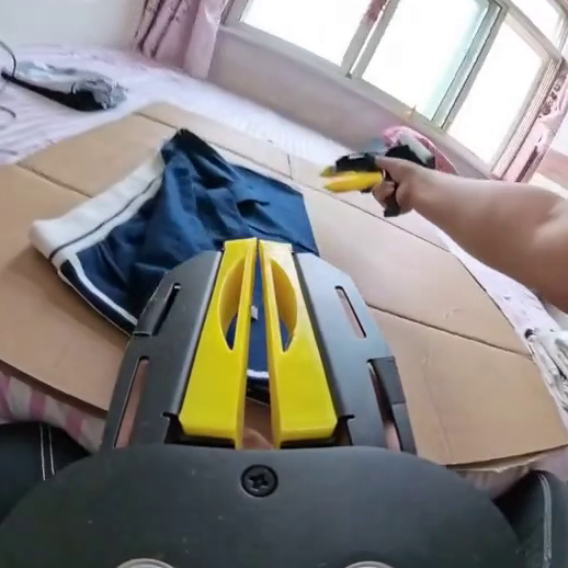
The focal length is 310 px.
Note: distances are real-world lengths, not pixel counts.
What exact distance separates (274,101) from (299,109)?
0.329m

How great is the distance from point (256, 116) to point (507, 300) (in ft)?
8.170

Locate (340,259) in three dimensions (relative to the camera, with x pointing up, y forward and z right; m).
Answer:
(0.076, 0.980, 0.181)

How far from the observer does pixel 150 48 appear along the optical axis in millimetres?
2677

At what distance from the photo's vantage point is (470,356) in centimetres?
90.2

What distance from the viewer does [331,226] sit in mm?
1167

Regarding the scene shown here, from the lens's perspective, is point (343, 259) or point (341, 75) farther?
point (341, 75)

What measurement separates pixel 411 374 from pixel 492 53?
546.1 centimetres

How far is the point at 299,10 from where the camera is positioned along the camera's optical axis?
3024 millimetres

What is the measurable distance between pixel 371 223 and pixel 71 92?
1513 millimetres

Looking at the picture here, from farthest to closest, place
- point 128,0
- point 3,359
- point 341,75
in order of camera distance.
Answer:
point 341,75 → point 128,0 → point 3,359

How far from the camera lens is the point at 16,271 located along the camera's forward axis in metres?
0.387

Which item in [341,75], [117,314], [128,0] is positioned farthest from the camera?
[341,75]

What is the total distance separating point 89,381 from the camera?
35.4cm

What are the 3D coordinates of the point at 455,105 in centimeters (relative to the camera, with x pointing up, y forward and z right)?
(257.5, 383.1, 269.6)

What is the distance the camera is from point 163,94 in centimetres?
175.8

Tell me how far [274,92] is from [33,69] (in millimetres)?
2909

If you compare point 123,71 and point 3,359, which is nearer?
point 3,359

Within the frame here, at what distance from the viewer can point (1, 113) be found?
68.8 centimetres

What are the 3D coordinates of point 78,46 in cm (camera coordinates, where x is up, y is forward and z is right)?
(196.6, 171.5, -170.6)

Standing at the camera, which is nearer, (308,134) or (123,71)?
(123,71)

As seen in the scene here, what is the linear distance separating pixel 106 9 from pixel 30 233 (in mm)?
3089

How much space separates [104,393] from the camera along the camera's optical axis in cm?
35.6
